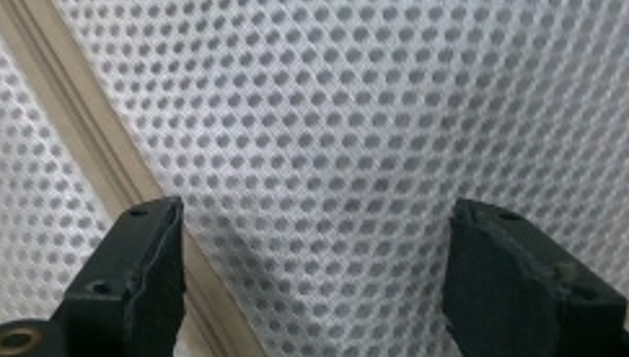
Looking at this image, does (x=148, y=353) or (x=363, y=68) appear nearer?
(x=148, y=353)

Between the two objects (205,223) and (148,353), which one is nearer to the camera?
(148,353)

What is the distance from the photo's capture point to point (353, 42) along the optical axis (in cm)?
9.9

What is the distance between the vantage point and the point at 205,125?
0.102m

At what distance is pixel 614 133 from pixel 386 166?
0.156ft

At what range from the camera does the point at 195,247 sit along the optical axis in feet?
0.350

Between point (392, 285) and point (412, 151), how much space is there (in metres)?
0.024

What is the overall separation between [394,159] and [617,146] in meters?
0.048

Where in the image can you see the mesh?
[361, 81]

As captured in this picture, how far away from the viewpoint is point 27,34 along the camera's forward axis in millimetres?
109

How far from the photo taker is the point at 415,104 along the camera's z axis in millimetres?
101

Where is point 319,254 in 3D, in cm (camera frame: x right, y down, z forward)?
(0.1, 1.4, 10.1)

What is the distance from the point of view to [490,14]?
0.331ft

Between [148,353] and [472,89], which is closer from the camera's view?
[148,353]

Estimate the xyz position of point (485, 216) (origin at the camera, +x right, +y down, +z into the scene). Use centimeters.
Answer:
(2.7, 0.6, 9.3)

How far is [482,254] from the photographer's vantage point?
0.289 ft

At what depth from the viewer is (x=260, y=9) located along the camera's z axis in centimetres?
9.9

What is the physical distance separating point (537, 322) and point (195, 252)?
2.42 inches
